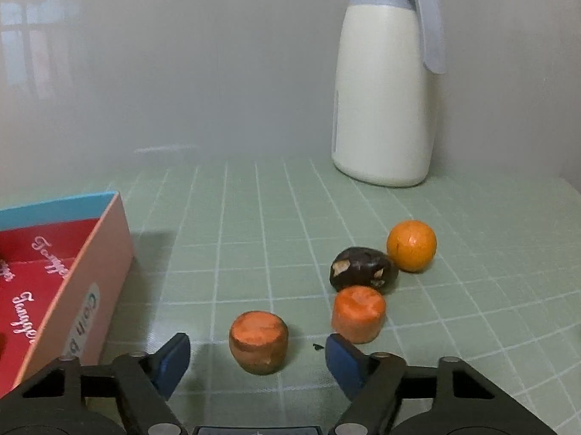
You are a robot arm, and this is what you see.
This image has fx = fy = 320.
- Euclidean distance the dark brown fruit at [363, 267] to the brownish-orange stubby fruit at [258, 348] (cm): 8
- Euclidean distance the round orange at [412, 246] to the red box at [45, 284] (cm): 28
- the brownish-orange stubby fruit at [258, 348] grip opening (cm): 3
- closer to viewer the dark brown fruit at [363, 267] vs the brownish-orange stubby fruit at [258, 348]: brownish-orange stubby fruit
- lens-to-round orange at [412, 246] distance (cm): 20
